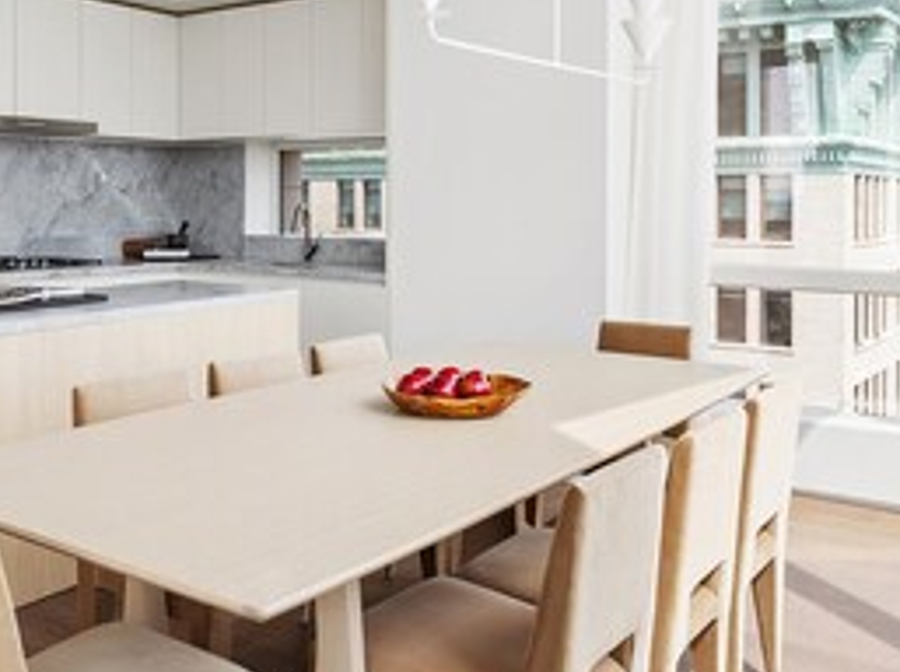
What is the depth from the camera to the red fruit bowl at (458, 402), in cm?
235.0
